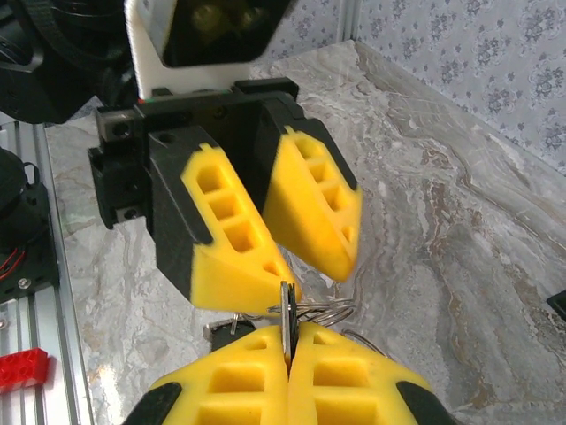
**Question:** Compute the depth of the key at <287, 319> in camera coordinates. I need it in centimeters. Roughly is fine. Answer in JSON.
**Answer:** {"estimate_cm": 8}

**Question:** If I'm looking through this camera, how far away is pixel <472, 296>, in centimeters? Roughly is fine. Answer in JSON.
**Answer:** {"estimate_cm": 42}

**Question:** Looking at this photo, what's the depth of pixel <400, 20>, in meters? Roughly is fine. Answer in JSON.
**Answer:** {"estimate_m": 0.74}

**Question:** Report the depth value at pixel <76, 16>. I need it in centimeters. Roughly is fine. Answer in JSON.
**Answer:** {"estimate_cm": 16}

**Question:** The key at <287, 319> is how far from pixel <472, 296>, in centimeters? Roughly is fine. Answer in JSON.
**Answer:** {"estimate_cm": 41}

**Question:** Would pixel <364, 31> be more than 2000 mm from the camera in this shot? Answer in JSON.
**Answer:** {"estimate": false}

